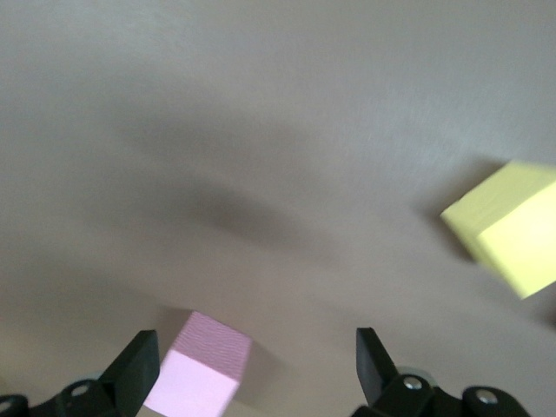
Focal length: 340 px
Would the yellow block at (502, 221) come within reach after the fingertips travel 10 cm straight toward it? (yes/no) no
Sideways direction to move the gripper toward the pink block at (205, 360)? left
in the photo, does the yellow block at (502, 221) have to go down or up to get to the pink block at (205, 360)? down
